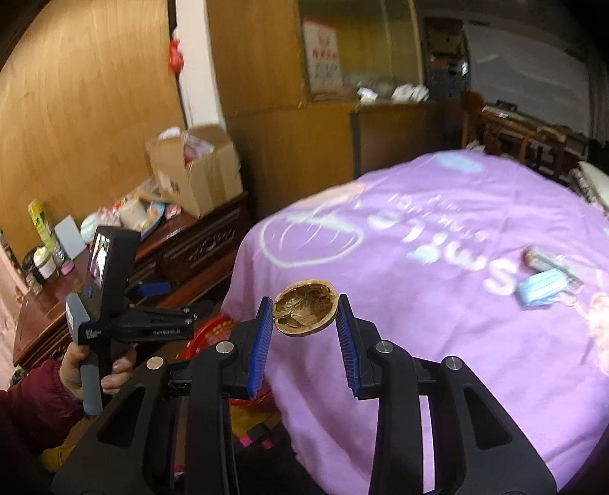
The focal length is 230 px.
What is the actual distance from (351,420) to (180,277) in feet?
2.257

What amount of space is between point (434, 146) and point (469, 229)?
3.163 ft

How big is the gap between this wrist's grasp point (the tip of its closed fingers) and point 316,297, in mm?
11

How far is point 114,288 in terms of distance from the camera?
0.149 meters

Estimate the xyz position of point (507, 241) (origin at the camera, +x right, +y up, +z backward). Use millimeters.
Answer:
(306, 2, -258)

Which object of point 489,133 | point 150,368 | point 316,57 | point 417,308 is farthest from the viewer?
point 489,133

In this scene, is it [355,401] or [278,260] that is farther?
[278,260]

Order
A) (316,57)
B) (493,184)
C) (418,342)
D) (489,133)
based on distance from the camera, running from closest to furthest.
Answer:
(418,342) → (493,184) → (316,57) → (489,133)

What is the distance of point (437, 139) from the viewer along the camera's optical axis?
1.043 meters

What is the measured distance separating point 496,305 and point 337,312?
0.215 metres

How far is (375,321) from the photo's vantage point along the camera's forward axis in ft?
0.699

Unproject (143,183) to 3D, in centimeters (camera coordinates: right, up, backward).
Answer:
(-71.5, 26.4, -83.0)

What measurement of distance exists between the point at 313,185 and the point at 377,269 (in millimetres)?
423

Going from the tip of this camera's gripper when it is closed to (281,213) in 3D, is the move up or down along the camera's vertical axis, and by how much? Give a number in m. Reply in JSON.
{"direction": "up", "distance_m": 0.088}

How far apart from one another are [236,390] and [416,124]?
963 millimetres

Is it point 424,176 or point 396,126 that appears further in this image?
point 396,126

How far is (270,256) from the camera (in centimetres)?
32.1

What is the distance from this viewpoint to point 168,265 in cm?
62.8

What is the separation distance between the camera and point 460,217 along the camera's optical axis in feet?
1.061

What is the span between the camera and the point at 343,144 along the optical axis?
19.92 inches

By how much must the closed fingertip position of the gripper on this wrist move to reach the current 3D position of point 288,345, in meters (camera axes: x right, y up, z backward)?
(-0.021, -0.080, -0.121)

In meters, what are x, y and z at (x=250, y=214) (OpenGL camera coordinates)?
(-0.210, 0.111, -0.878)

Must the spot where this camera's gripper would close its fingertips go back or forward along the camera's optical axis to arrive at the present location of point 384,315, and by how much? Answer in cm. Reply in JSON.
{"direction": "forward", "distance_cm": 8.7}

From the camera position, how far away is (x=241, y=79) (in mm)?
575

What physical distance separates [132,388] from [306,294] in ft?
0.314

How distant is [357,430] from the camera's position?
142 millimetres
